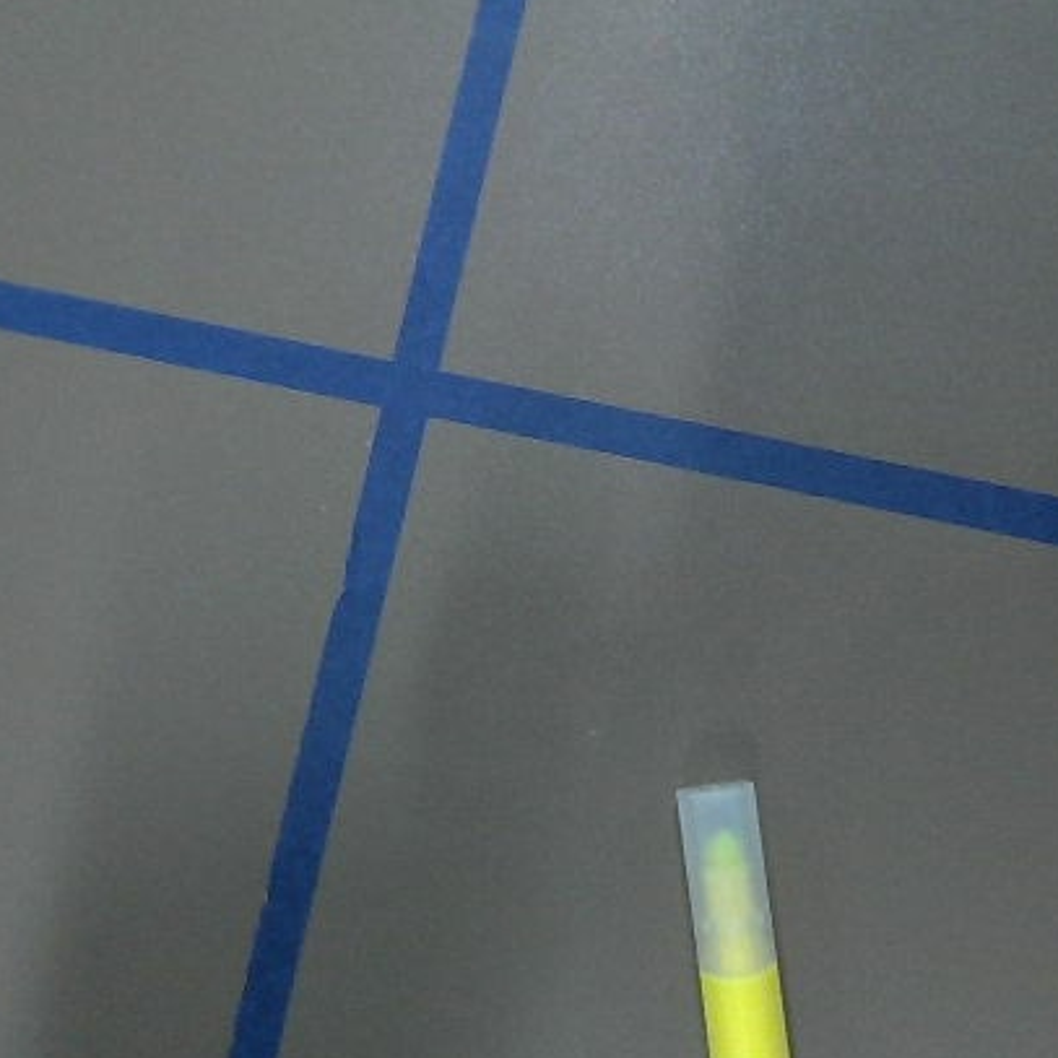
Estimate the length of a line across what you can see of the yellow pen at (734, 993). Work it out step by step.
True size ≈ 1.5 cm
Opposite edges: (702, 998), (777, 988)
Apparent size = √((777 - 702)² + (998 - 988)²) = 76 px
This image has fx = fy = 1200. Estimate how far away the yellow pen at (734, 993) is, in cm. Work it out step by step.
Distance from the camera = focal length × true size / apparent size = 1200 × 1.5 / 76 = 23.7 cm
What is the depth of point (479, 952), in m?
0.25
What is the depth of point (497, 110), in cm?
25.6
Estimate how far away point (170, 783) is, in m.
0.25
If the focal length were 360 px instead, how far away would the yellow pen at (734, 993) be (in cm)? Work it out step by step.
Distance from the camera = focal length × true size / apparent size = 360 × 1.5 / 76 = 7.1 cm
